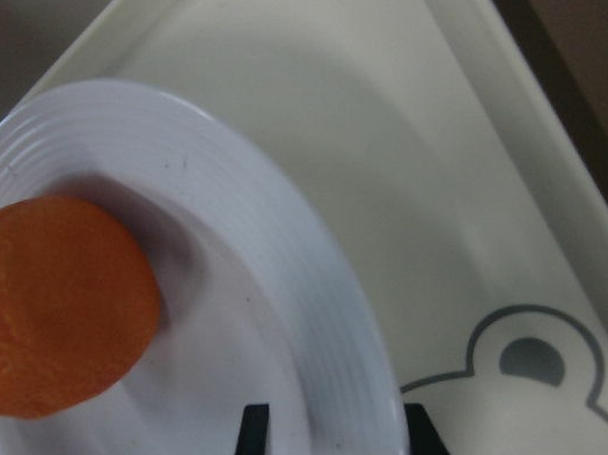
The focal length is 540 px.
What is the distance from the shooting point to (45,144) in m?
0.183

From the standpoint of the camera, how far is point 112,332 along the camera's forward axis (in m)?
0.168

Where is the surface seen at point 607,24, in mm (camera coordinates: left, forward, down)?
(-76, 138, -51)

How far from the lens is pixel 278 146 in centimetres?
18.4

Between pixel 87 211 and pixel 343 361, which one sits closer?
pixel 343 361

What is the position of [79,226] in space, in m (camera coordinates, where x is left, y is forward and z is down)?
(0.072, 0.171, 0.000)

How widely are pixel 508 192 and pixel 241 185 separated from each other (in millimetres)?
75

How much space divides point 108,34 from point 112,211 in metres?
0.070

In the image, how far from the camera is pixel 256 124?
18.7 cm

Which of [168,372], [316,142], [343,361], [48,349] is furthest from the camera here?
[168,372]

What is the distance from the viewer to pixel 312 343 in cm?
13.8

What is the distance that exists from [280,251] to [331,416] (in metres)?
0.045

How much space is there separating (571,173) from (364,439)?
3.43 inches

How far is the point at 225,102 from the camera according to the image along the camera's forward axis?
0.629 feet

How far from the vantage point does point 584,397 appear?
0.488ft

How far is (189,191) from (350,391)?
0.242 feet

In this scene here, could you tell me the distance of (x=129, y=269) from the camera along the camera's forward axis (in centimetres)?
17.9

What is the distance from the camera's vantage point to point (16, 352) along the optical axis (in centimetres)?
15.1

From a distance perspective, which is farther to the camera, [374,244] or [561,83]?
[374,244]

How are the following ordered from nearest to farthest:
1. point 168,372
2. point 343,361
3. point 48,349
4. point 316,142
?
point 343,361 → point 48,349 → point 316,142 → point 168,372

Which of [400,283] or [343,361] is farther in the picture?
[400,283]

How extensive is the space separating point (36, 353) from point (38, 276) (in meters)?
0.023

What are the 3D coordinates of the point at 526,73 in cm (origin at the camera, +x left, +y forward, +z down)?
(-5.9, 14.5, -4.1)
